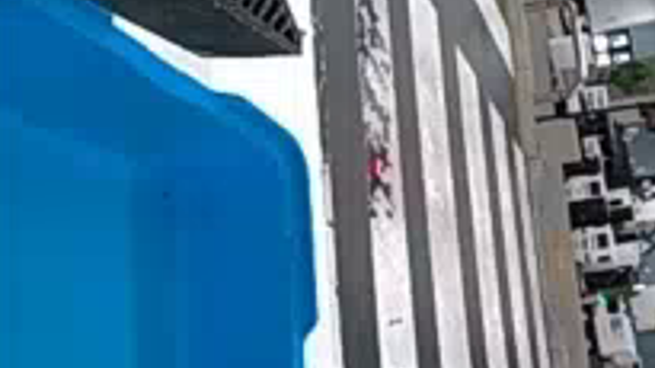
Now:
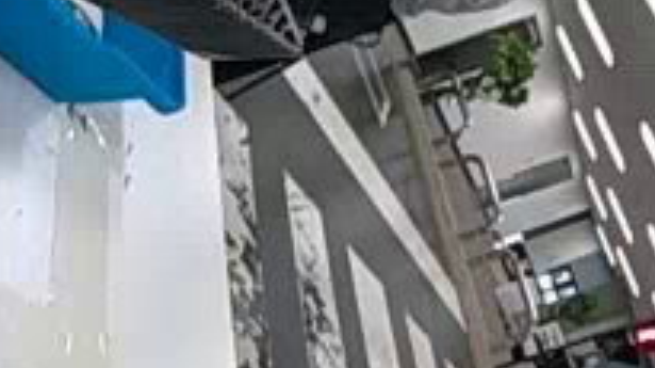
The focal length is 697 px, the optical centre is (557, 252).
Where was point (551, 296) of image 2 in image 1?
[604, 58]
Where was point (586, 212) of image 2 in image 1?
out of view
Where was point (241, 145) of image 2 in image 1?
out of view
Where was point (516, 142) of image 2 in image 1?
out of view
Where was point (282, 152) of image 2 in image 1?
out of view
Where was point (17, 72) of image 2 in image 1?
out of view
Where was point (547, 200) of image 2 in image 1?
out of view
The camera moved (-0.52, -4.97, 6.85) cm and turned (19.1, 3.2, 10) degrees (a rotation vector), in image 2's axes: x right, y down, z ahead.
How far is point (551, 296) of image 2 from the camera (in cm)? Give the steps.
In image 1: (604, 58)
Lens distortion: small
Corrected for the turn = (604, 58) rotated by (-19.1, -3.2, -10) degrees = (551, 293)
Disparity in y = 293 - 296 = -3 px, too small to triangulate
Depth ≈ 845.2 cm
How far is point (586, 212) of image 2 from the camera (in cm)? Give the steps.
In image 1: out of view, so can't triangulate
Depth ≈ 854.3 cm
